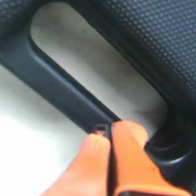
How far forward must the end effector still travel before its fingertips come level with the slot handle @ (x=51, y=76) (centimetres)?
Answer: Around 0.5cm
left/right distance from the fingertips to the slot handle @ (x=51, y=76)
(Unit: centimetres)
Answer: 2.3cm to the left
